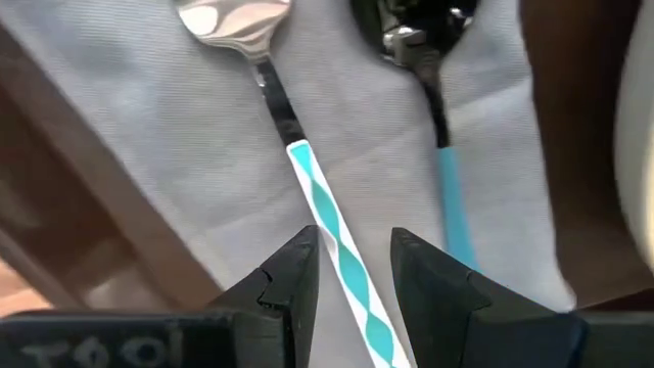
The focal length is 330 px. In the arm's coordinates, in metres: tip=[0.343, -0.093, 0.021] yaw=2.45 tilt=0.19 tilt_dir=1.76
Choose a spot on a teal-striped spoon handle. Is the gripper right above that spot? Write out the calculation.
Teal-striped spoon handle: at (342, 255)
Spot straight below the gripper: (355, 232)
Error right in the image ~ -0.004 m
Error up in the image ~ -0.009 m
Image right, in the arm's axes = (cos(yaw), sin(yaw)) = (cos(2.45), sin(2.45)) = (-0.770, 0.638)
Image up, in the arm's axes = (-sin(yaw), cos(yaw)) = (-0.638, -0.770)
Move = error right * image right + error up * image up = -0.004 * (-0.770, 0.638) + (-0.009) * (-0.638, -0.770) = (0.009, 0.004) m
Target = tip + move = (0.343, -0.093) + (0.009, 0.004) = (0.352, -0.089) m
Length of the move = sqrt(0.009**2 + 0.004**2) = 0.010 m
Lined up (within 0.02 m)? 0.010 < 0.02, so yes
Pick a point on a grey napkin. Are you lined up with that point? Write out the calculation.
Grey napkin: at (153, 122)
Spot straight below the gripper: (355, 232)
Error right in the image ~ -0.060 m
Error up in the image ~ 0.041 m
Image right, in the arm's axes = (cos(yaw), sin(yaw)) = (cos(2.45), sin(2.45)) = (-0.770, 0.638)
Image up, in the arm's axes = (-sin(yaw), cos(yaw)) = (-0.638, -0.770)
Move = error right * image right + error up * image up = -0.060 * (-0.770, 0.638) + 0.041 * (-0.638, -0.770) = (0.020, -0.070) m
Target = tip + move = (0.343, -0.093) + (0.020, -0.070) = (0.363, -0.163) m
Length of the move = sqrt(0.020**2 + (-0.070)**2) = 0.073 m
Lined up (within 0.02 m)? 0.073 >= 0.02, so no
